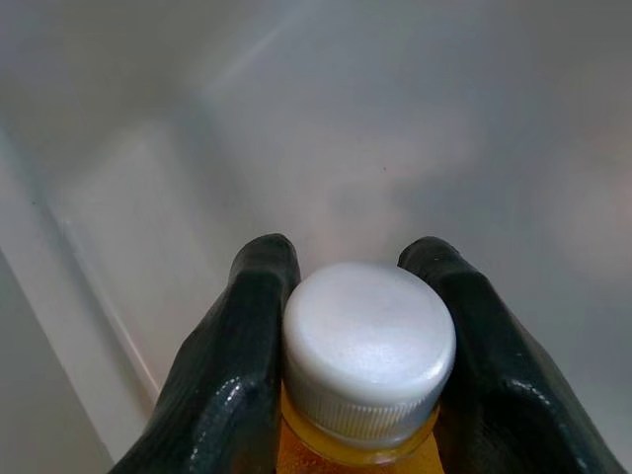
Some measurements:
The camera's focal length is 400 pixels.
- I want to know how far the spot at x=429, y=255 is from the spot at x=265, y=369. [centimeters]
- 4.3 centimetres
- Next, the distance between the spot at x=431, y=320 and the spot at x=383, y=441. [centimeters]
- 2.0 centimetres
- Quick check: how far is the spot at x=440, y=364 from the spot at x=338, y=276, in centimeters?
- 2.2 centimetres
